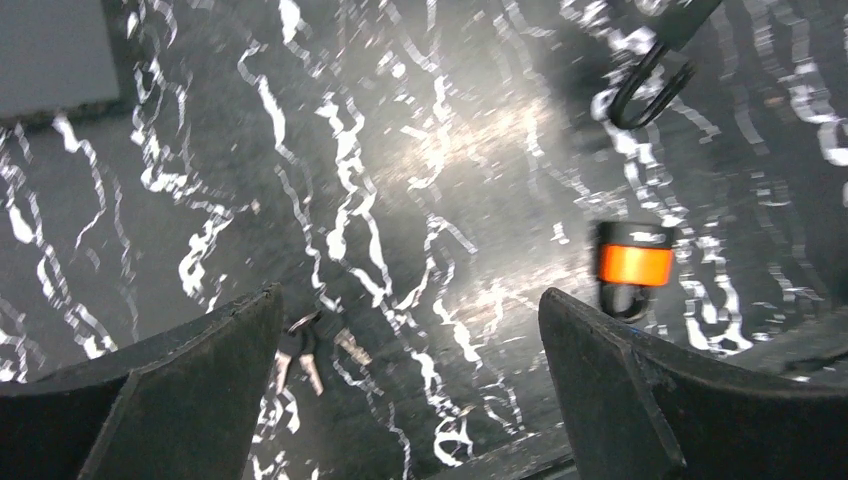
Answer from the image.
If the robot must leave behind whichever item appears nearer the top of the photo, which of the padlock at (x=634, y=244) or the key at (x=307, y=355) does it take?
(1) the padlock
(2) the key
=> 2
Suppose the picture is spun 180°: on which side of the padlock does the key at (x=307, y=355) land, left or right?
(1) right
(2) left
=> 1
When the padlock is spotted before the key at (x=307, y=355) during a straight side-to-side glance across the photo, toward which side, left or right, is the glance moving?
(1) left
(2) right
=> 1
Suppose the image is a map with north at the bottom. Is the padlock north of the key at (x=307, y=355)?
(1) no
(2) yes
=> 1
